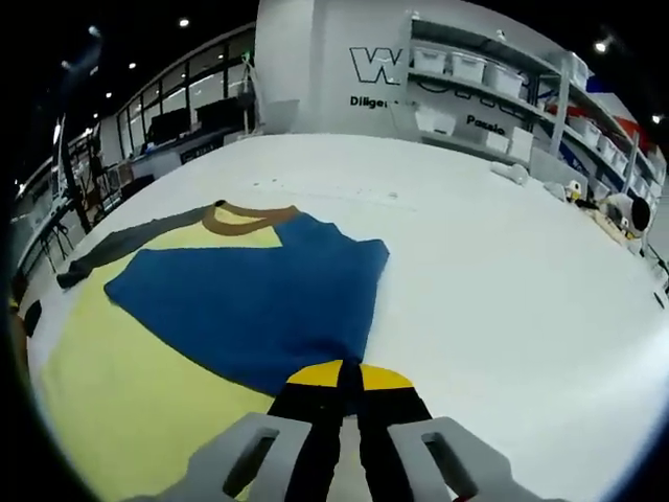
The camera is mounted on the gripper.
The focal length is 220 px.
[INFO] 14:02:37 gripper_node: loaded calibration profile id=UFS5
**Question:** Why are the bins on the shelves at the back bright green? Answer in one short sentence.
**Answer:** The bins on the shelves aren't bright green; they are white.

**Question:** Give an estimate of the distance between the surface at (285, 441) and the brown collar at pixel (247, 215).
**Answer:** Approximately 25.4 centimeters.

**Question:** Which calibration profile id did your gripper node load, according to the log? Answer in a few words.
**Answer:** UFS5

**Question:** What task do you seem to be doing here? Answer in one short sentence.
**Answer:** I seem to be folding a shirt on a white table.

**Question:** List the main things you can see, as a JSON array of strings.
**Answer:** ["shirt", "white table", "gripper", "shelves", "white bins", "wall lettering", "ceiling lights"]

